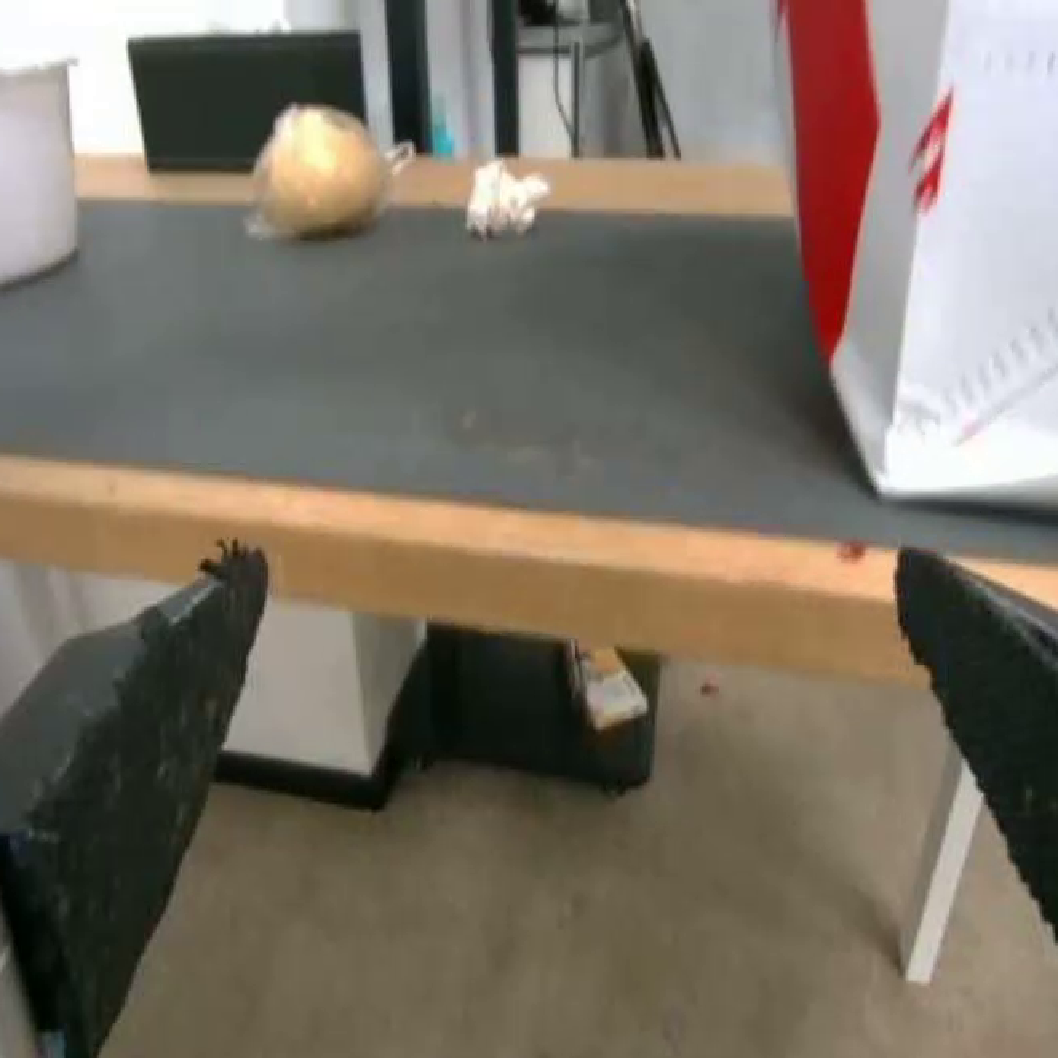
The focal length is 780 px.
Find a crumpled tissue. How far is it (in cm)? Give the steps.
Position in the image: (507, 198)
Opposite edges: (470, 191), (536, 216)
Size in the image = sqrt((536 - 470)^2 + (216 - 191)^2) = 71 px
Real size: about 4.8 cm
Distance from the camera = focal length * real size / size in the image = 780 * 4.8 / 71 = 52.7 cm
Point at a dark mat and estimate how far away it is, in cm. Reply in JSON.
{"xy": [400, 369], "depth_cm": 35.5}
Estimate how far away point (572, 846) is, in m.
1.243
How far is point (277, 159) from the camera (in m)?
0.525
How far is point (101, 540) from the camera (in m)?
0.281
